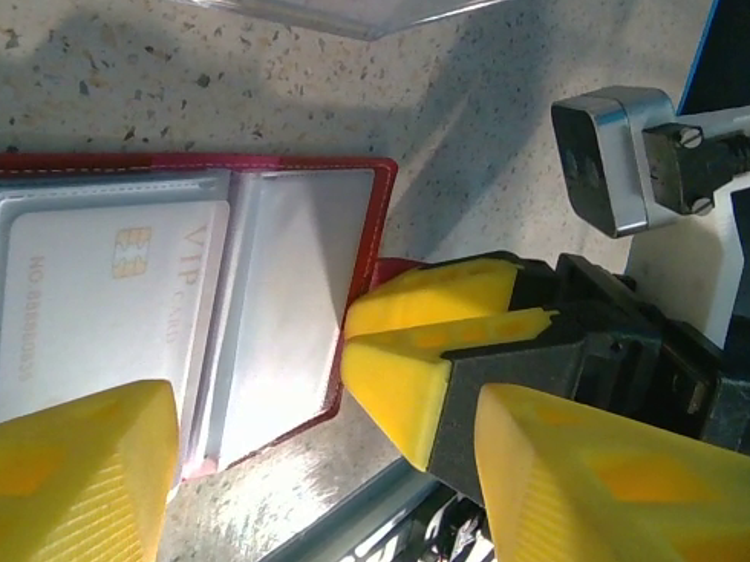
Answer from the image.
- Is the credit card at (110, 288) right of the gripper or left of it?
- left
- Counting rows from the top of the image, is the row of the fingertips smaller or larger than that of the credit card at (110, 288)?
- larger
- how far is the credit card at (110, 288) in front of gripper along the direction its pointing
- ~1.4 inches
